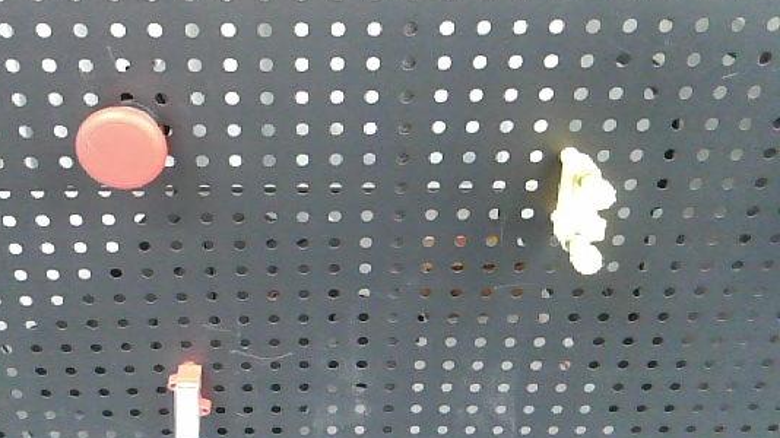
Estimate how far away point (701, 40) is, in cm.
31.8
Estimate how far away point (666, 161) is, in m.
0.345
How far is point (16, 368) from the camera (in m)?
0.393
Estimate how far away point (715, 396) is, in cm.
40.6
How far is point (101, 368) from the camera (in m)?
0.393
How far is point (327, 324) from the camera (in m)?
0.383
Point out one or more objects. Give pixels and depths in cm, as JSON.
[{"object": "black perforated pegboard panel", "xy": [196, 175], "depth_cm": 34.2}, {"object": "red-white contact block", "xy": [190, 405], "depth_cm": 38.3}, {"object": "yellow-white contact block", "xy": [585, 193], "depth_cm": 30.9}]
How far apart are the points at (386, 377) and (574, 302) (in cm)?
10.9
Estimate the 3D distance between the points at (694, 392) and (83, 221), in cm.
34.6
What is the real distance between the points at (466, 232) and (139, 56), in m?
0.178
